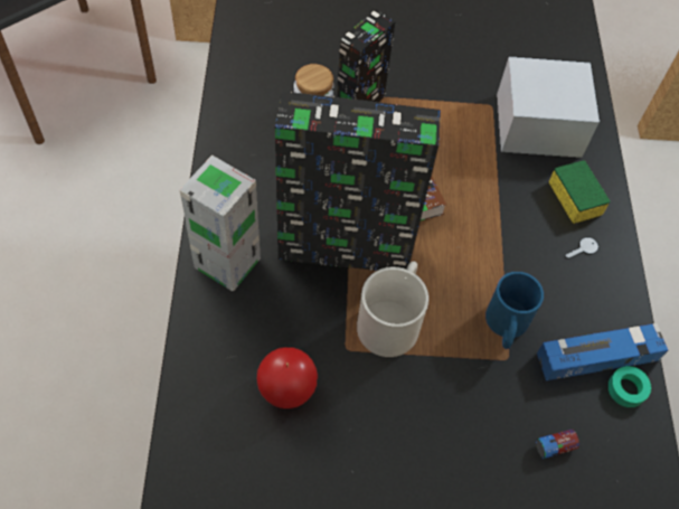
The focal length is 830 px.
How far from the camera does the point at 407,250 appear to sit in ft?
3.856

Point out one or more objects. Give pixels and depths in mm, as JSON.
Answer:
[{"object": "box", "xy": [222, 222], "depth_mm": 1051}]

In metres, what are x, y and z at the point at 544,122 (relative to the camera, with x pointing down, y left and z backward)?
(-0.208, -0.322, -1.297)

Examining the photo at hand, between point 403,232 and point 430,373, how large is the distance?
0.659 feet

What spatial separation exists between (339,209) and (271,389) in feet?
0.829

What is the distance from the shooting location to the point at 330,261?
1.224m

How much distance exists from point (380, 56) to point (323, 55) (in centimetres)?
18.7

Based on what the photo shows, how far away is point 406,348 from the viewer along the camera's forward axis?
115.6cm

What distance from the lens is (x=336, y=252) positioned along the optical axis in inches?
47.28

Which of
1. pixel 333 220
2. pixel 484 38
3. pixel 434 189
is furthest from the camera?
pixel 484 38

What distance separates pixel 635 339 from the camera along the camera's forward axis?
3.799ft

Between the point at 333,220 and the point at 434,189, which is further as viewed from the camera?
the point at 434,189

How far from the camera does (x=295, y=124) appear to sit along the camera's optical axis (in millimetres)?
976

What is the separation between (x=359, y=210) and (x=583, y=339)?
364 millimetres

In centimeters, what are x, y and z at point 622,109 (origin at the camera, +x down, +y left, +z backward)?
(-45.6, -88.8, -257.8)

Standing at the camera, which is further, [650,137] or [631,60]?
[631,60]

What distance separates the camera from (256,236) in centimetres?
117.4

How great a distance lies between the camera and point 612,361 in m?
1.145
